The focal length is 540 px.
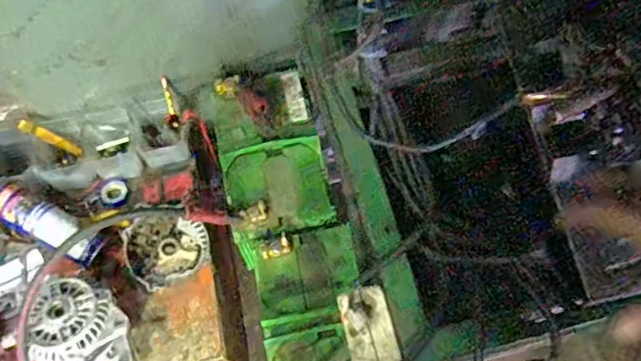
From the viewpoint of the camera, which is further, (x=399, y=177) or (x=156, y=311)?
(x=156, y=311)

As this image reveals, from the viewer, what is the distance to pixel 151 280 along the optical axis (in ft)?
3.044

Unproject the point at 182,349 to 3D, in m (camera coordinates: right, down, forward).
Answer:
(-0.239, 0.291, 0.921)

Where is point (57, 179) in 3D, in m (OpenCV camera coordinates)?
(-0.501, -0.002, 1.016)

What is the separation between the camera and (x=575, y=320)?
63.2 cm

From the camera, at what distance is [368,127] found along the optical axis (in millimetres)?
746

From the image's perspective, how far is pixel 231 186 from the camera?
89.1cm

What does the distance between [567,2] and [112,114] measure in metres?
0.760

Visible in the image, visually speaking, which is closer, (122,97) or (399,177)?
(399,177)

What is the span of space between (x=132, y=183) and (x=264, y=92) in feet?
1.007

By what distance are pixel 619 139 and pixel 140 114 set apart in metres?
0.769

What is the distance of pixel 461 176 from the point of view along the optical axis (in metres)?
0.696

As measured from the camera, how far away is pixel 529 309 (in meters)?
0.651

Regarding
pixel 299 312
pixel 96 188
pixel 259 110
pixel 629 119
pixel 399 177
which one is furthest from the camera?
pixel 96 188

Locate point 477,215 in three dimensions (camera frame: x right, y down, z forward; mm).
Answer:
(199, 44, 689)

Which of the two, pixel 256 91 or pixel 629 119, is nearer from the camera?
pixel 629 119

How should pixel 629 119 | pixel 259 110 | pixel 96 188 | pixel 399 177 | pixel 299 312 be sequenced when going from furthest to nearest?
pixel 96 188 → pixel 259 110 → pixel 299 312 → pixel 399 177 → pixel 629 119

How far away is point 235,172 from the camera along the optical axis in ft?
2.939

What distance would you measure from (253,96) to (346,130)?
270mm

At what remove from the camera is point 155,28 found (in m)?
0.879

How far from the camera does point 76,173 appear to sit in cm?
101.8

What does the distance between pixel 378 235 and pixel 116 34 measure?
0.545 meters

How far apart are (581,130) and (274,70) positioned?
558 millimetres
